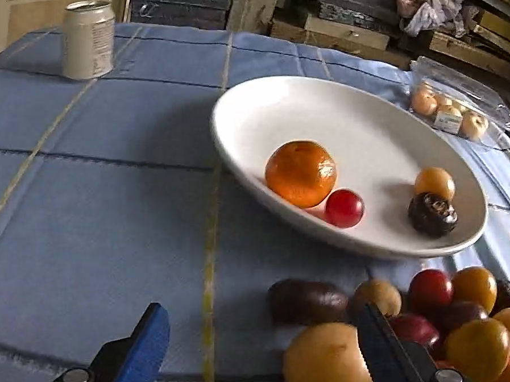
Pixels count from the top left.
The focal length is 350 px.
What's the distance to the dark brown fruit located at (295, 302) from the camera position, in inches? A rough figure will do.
7 in.
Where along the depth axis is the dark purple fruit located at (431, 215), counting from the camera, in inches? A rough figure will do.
10 in.
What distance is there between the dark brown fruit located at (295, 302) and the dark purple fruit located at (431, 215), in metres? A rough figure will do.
0.15 m.
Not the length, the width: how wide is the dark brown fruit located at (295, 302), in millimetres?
22 mm.
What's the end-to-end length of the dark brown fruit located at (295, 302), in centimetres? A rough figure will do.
4 cm.
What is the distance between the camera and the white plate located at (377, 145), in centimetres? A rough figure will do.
35 cm.
